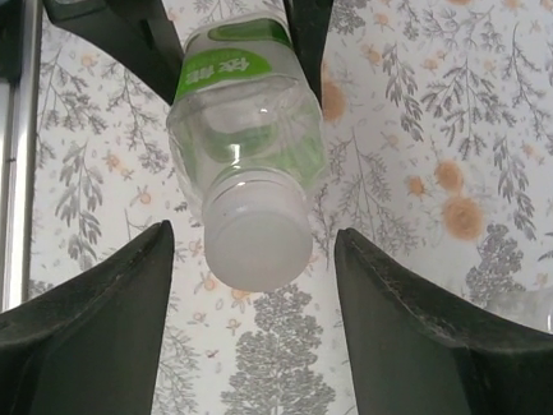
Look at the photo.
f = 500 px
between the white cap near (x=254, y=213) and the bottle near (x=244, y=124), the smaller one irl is the white cap.
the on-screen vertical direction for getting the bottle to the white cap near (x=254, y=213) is down
